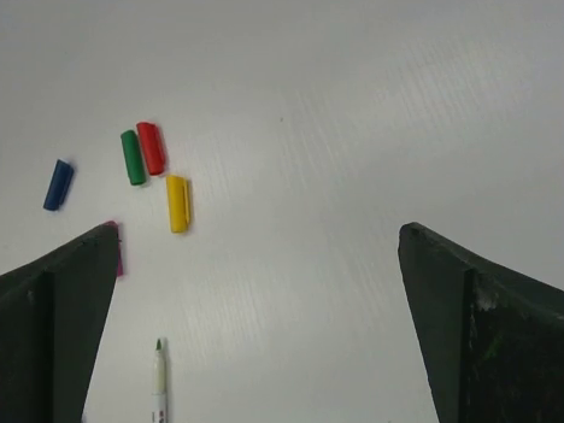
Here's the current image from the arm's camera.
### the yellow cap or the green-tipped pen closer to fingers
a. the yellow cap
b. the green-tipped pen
a.

